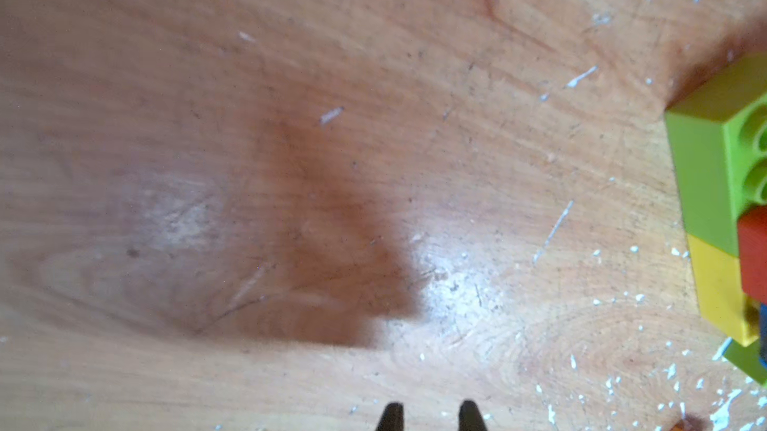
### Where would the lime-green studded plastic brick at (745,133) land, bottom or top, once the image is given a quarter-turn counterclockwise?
top

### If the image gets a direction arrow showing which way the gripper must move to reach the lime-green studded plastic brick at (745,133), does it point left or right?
right

